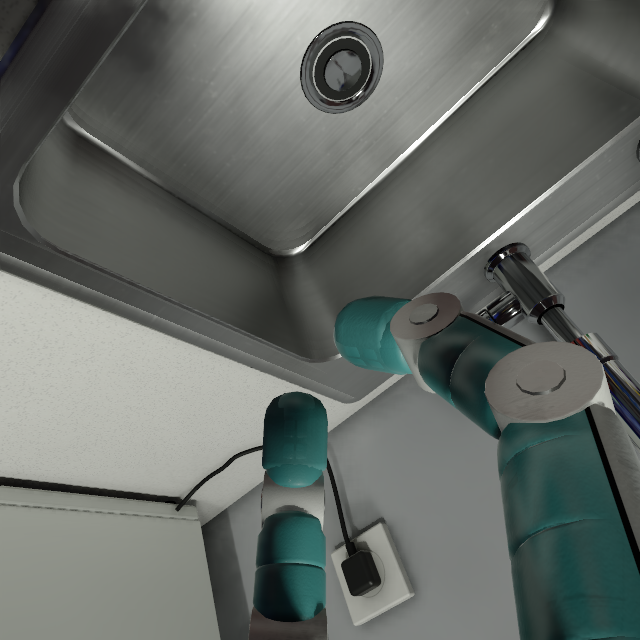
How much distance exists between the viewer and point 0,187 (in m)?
0.325

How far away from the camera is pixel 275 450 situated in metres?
0.135

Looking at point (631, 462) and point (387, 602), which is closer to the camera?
point (631, 462)

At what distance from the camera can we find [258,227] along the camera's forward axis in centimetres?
63.1

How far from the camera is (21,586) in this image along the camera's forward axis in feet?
1.609

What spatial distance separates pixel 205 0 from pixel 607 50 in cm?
38.8

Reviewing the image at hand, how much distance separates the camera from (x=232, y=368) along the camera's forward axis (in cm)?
54.2

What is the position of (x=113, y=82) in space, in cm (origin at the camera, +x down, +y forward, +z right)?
(-21.6, 46.0, -18.8)

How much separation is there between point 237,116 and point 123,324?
24.3 centimetres

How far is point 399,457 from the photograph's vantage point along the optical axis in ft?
2.087

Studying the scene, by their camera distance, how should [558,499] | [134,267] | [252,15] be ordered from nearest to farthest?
[558,499], [134,267], [252,15]

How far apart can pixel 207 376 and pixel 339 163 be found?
0.292 meters

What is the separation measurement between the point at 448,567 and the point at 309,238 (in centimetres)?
42.6

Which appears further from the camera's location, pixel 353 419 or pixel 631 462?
pixel 353 419

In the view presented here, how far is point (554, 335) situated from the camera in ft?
1.610

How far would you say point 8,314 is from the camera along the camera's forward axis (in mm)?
401

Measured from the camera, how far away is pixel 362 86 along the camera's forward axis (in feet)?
1.772

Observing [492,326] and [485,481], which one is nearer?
[492,326]

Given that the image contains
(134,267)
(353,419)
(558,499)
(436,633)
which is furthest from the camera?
(353,419)

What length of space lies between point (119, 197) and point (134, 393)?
19.6 centimetres

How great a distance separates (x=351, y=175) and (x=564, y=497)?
1.945 feet

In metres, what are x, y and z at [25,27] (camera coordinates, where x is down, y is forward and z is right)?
(-0.156, 0.270, -0.157)

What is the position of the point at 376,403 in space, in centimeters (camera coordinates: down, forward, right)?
(11.3, 68.6, 7.7)
